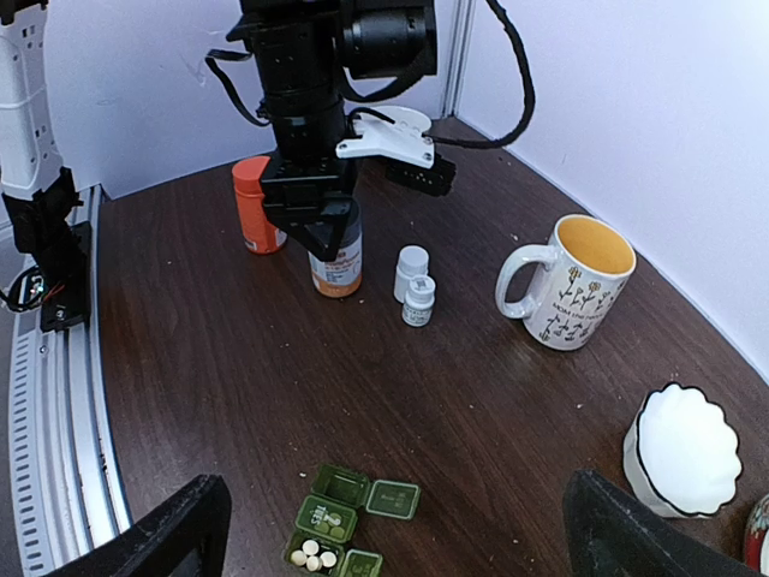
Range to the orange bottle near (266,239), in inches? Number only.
18.1

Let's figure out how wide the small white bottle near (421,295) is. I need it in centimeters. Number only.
3.0

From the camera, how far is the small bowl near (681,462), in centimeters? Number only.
30.8

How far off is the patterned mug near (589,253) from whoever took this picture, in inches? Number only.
15.2

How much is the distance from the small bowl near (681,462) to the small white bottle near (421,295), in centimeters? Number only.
32.0

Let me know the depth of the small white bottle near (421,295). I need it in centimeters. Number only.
38.7

